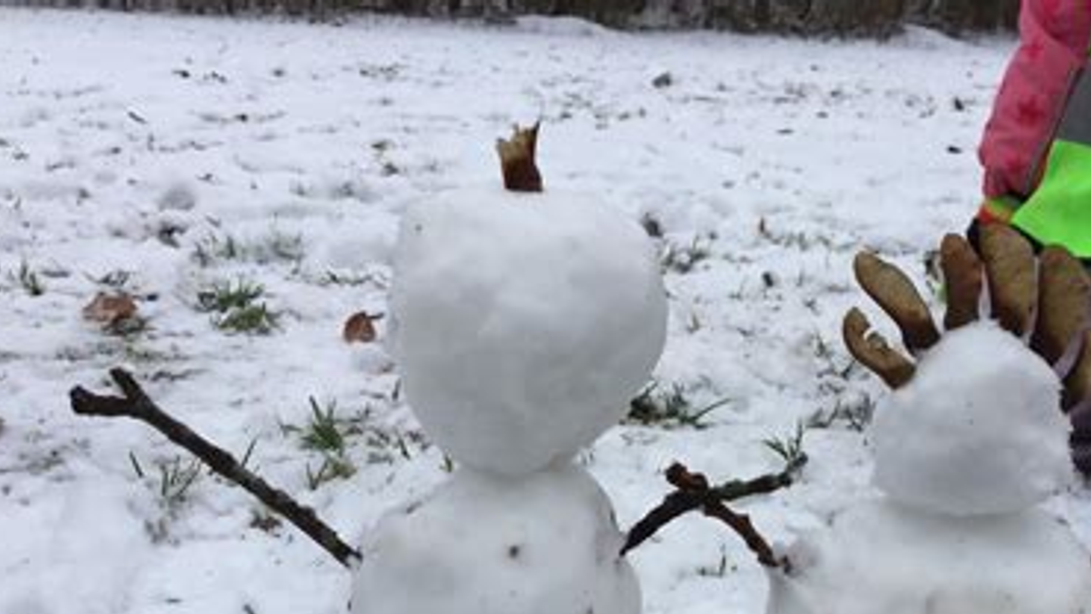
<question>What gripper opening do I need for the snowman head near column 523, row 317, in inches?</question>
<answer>3</answer>
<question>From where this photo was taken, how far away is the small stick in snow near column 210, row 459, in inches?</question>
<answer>25</answer>
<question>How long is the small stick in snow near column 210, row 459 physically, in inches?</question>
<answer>4</answer>
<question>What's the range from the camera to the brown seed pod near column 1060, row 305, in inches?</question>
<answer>25</answer>
